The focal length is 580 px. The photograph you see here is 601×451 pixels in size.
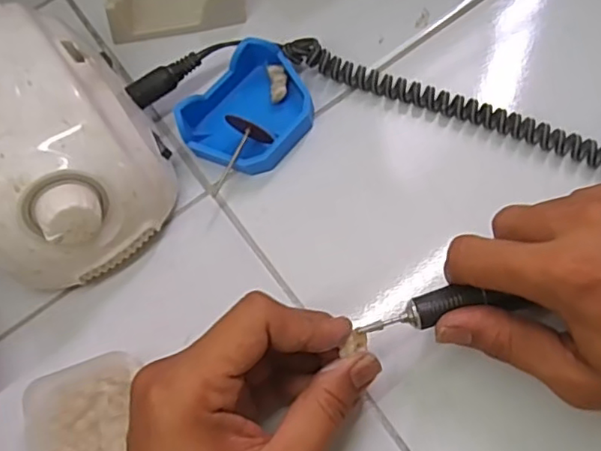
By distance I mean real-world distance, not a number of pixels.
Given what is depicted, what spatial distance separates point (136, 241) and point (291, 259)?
0.282ft

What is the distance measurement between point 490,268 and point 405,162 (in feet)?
0.39

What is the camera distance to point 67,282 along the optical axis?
0.34 meters

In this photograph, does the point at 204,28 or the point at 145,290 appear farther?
the point at 204,28

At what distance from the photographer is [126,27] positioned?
39.4cm

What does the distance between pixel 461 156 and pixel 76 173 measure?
21.0 centimetres

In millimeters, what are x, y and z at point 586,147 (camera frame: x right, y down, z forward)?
(167, -45, 315)

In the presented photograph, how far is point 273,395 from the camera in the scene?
0.29m

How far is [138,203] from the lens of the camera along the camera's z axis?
0.32 metres

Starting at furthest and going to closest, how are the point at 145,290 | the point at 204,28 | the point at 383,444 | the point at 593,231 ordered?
the point at 204,28
the point at 145,290
the point at 383,444
the point at 593,231

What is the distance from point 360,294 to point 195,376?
0.12 meters

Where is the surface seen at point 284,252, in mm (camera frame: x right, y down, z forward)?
(-8, 15, 340)

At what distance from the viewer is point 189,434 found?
9.21 inches

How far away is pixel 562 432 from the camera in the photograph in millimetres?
279

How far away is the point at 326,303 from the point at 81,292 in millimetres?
138

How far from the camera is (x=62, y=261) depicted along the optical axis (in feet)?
1.05

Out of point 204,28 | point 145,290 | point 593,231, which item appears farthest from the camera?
point 204,28

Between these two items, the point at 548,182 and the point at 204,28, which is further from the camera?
the point at 204,28

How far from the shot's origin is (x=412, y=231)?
33.6 cm

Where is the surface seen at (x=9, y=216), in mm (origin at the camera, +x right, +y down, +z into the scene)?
(-137, -5, 301)

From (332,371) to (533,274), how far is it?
0.10 metres

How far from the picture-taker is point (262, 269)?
1.102 feet

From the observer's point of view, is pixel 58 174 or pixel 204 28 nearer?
pixel 58 174
